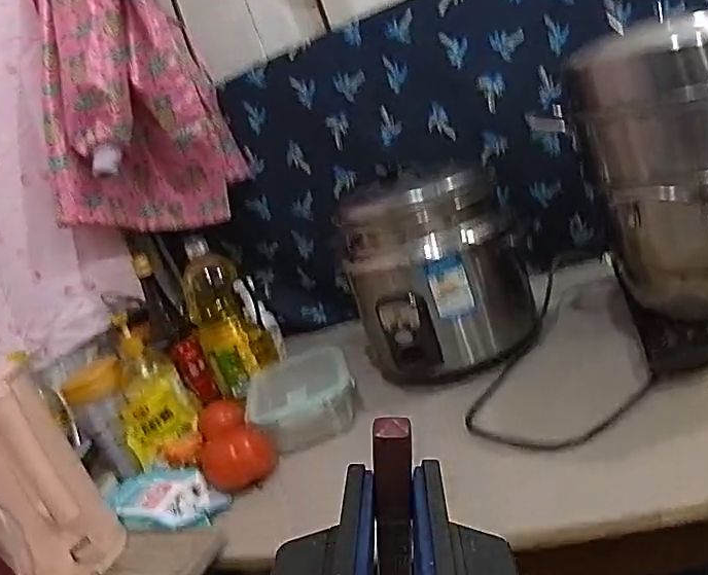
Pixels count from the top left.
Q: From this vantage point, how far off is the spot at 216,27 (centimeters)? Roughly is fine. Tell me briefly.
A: About 117 cm from the camera.
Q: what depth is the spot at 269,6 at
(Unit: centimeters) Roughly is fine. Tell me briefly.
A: Roughly 113 cm from the viewpoint.
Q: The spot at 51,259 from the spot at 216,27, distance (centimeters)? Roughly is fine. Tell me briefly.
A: Looks like 54 cm.
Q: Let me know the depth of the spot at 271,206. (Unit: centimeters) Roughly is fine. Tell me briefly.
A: Maybe 117 cm.
